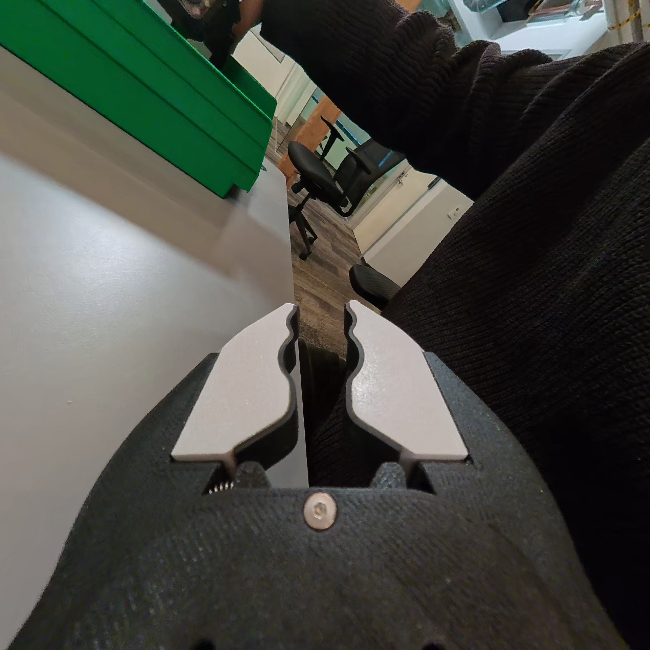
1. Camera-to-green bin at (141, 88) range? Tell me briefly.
Estimated at 0.246 m.
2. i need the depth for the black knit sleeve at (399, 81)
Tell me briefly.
Roughly 0.312 m from the viewpoint.
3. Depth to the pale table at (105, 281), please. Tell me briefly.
That's 0.161 m.
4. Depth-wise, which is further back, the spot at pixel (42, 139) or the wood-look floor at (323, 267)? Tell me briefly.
The wood-look floor at (323, 267), I'd say.
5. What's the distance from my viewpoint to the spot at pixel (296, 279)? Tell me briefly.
Around 1.921 m.
